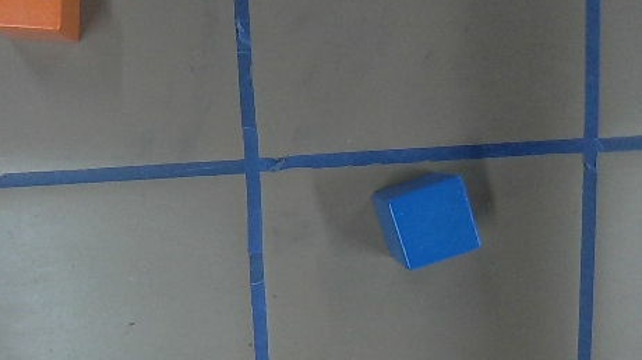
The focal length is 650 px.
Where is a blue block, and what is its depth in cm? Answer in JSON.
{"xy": [426, 219], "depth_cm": 41.1}
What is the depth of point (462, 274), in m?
0.468
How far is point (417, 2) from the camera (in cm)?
43.9
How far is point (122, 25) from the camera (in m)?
0.440
